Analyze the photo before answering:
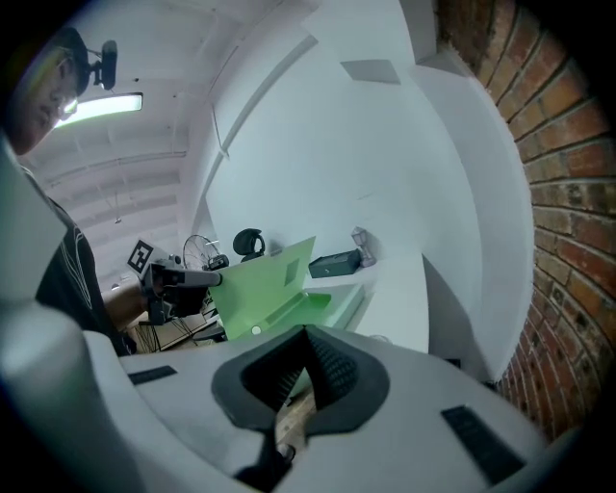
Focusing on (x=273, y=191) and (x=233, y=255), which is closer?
(x=273, y=191)

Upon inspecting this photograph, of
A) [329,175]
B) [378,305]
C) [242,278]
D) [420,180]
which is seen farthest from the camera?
[329,175]

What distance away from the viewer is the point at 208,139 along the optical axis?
128.2 centimetres

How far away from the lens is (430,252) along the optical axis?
49.8 centimetres

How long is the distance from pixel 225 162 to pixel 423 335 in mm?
1825

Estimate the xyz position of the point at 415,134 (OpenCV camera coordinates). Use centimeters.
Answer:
(41.2, -45.1, 39.5)

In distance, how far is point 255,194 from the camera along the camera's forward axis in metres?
1.076

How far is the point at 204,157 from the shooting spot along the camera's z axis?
1.441 m

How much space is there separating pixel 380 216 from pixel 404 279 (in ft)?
1.025

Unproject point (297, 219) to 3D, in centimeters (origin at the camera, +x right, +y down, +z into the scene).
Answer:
(-6.6, -19.8, 88.7)

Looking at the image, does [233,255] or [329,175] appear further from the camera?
[233,255]

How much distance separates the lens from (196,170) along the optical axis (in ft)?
5.638

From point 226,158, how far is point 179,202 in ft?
10.157

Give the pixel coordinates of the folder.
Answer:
[269, 284]

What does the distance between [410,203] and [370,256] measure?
29.1cm

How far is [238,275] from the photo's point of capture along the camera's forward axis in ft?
0.912

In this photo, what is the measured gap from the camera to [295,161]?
2.532ft

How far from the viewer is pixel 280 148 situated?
2.633 ft
